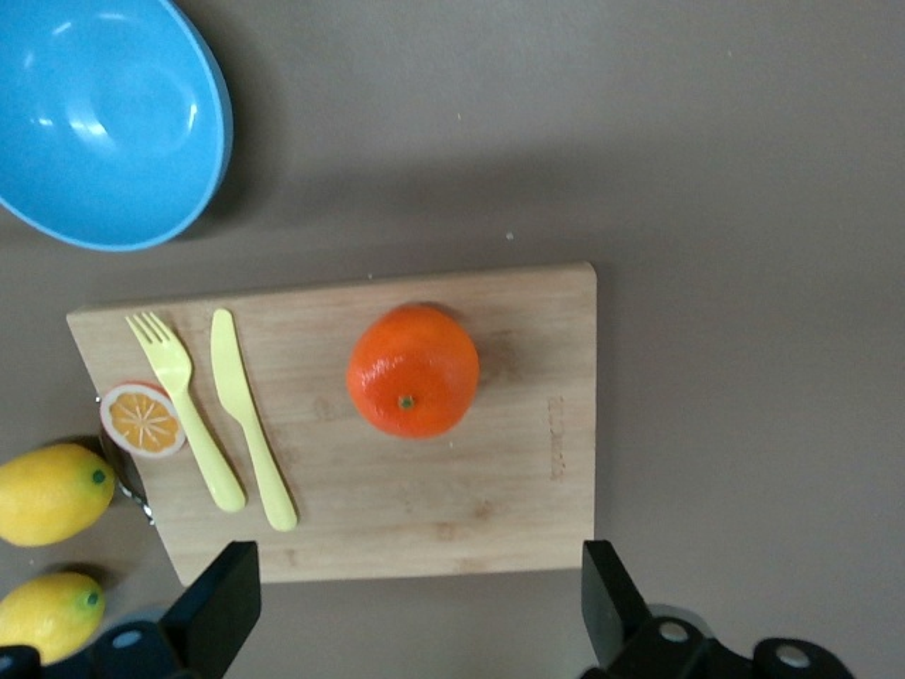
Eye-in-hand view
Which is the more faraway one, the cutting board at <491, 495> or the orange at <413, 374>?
the cutting board
